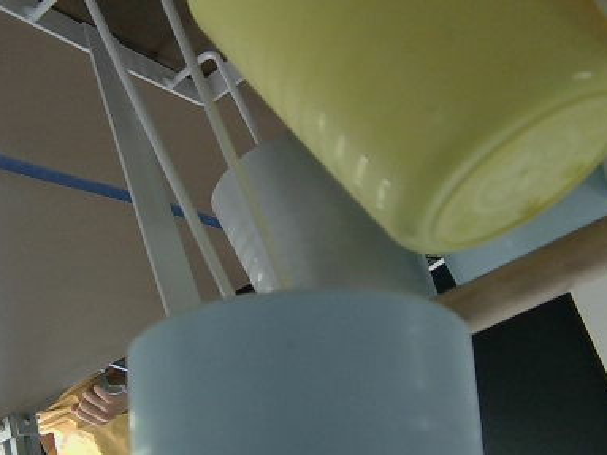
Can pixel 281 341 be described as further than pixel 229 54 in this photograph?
No

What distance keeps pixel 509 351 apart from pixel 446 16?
520 mm

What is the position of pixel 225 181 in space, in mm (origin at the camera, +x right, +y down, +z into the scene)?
(-30, -18, 282)

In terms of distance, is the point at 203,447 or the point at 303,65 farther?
the point at 303,65

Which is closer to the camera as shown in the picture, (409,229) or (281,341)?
(281,341)

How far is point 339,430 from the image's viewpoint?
115 mm

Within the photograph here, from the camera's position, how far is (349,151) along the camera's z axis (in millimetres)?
147

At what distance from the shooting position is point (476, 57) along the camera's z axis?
0.131m

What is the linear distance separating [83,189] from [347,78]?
29.7 cm

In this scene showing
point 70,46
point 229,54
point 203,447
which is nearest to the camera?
point 203,447

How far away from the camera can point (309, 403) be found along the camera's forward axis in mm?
115

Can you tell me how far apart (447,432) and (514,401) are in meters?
0.514

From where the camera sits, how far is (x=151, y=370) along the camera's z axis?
128 mm

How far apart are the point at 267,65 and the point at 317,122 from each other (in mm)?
19

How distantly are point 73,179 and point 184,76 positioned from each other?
105 mm

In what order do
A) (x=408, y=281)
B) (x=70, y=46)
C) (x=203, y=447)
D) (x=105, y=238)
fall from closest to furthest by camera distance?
1. (x=203, y=447)
2. (x=408, y=281)
3. (x=70, y=46)
4. (x=105, y=238)

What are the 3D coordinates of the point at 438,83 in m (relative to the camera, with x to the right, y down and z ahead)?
(0.024, -0.025, 0.132)

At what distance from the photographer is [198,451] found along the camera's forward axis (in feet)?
0.385

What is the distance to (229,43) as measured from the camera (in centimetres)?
17.2

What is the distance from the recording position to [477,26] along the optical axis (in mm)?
132

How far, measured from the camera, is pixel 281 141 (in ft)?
0.899

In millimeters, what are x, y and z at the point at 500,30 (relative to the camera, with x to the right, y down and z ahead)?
(34, -34, 131)

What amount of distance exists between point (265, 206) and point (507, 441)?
421 mm
